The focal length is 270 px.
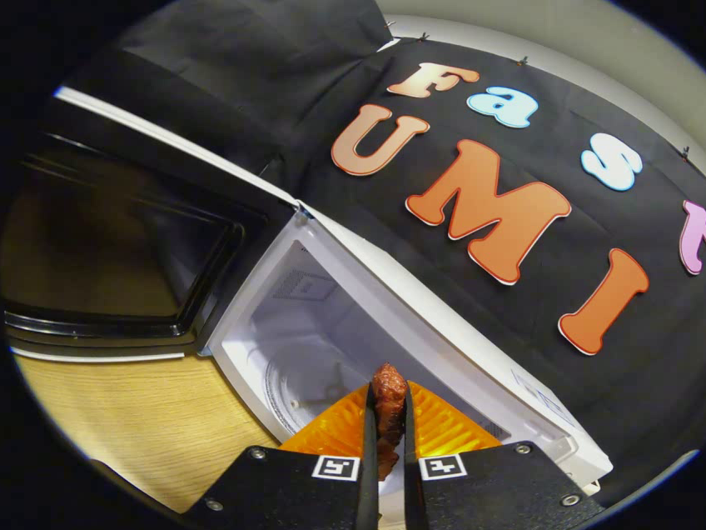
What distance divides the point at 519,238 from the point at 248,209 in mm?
646

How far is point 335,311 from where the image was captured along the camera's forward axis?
450 millimetres

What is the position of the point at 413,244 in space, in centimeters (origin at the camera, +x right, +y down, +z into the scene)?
(16.2, -6.3, 70.6)

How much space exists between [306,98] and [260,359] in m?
0.933

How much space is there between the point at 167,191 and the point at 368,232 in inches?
25.48

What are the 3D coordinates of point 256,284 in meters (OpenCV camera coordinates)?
(-0.095, 0.021, 0.250)

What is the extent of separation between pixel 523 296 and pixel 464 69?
0.944 m

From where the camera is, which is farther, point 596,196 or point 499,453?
point 596,196

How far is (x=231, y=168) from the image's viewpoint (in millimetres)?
162

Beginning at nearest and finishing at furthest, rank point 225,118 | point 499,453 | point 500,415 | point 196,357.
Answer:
point 499,453
point 500,415
point 196,357
point 225,118

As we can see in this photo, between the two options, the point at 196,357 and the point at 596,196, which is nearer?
the point at 196,357

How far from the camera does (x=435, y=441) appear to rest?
75mm

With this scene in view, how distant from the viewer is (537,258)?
56.4 centimetres

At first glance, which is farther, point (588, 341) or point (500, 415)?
point (588, 341)

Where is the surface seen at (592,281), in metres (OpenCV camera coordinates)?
(0.614, 0.049, 0.486)

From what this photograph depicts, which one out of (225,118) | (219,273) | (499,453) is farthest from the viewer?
(225,118)

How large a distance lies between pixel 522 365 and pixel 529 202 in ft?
1.621

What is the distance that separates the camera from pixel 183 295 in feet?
0.720

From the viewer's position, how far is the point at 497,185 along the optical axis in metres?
0.638

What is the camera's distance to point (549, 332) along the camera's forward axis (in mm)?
516

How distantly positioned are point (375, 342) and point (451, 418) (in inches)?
13.73

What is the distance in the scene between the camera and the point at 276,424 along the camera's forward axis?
217 millimetres

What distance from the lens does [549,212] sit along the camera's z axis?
1.852 ft
